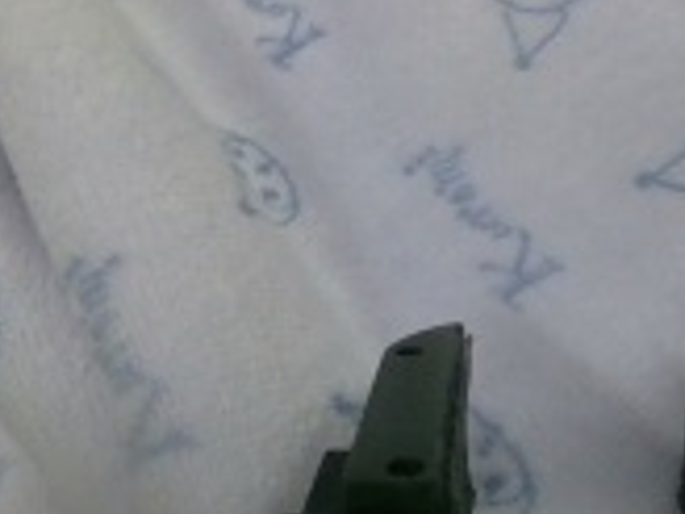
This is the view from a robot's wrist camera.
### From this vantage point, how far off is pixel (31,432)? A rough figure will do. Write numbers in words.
Thirteen centimetres.

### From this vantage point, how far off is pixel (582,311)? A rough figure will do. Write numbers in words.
Twelve centimetres.

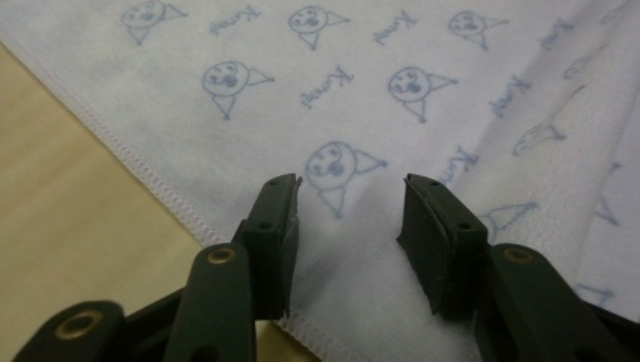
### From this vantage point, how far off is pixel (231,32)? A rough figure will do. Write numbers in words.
Seventeen centimetres.

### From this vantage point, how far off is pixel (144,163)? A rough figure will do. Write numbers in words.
Thirteen centimetres.

